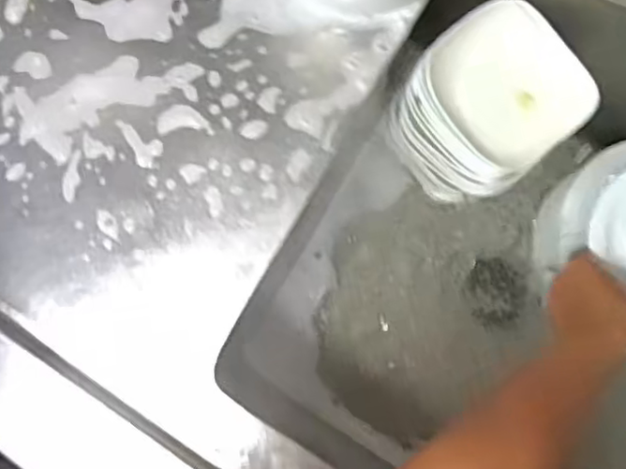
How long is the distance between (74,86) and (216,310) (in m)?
0.25

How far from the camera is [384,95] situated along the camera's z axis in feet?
2.70

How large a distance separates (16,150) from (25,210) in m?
0.06

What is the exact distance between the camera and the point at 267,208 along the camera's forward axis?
574mm

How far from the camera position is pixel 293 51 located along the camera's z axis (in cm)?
59.1

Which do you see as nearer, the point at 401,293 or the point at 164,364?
the point at 164,364

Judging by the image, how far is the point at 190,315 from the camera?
1.870ft

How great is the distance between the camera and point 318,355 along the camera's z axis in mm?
825

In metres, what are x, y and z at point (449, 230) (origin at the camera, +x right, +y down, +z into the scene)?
(0.170, -0.009, 0.848)

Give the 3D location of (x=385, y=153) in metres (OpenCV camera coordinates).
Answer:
(0.092, -0.106, 0.844)

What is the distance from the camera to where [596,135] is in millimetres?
844

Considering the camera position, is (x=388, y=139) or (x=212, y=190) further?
(x=388, y=139)

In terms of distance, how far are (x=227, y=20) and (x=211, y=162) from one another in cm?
14.0

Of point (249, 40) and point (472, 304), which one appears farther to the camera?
point (472, 304)

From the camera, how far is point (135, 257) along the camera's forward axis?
57.3 centimetres

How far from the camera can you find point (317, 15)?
590 millimetres

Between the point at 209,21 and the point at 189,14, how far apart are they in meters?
0.02

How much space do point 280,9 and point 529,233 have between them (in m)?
0.44

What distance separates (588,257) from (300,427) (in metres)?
0.38

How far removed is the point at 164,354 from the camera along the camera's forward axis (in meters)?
0.57

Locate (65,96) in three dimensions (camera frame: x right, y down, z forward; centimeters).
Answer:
(-23.4, -12.9, 58.7)
